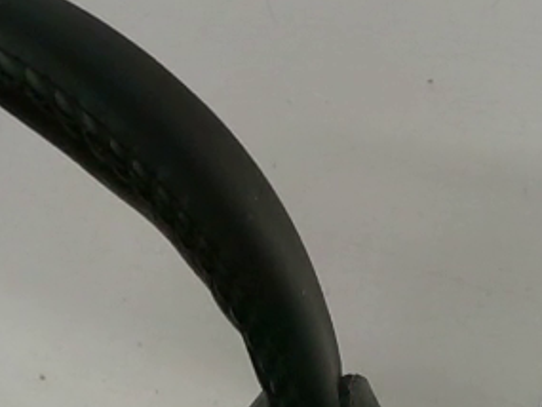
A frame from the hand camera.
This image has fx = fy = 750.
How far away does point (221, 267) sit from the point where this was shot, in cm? 9.8 cm
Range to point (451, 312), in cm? 48.9 cm
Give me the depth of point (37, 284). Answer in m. 0.710 m
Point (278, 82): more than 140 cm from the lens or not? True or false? False
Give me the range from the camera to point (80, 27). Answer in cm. 10.1 cm
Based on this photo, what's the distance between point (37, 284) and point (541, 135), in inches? 18.3 in
